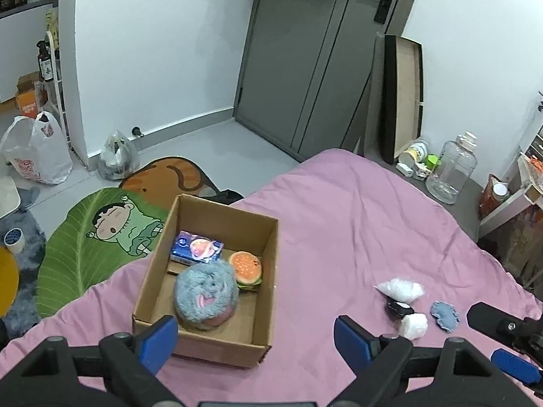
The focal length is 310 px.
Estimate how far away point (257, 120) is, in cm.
158.8
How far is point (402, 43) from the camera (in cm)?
71.9
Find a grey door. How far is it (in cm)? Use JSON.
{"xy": [301, 57], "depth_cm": 120.1}
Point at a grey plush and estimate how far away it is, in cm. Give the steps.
Location: (205, 294)
Edges: (173, 304), (238, 288)
Span in pixels = sqrt((238 - 173)^2 + (304 - 288)^2) = 67 px
Real span ≈ 8.4 cm
Distance = focal length * real span / span in pixels = 310 * 8.4 / 67 = 38.9 cm
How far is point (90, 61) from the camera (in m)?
0.857
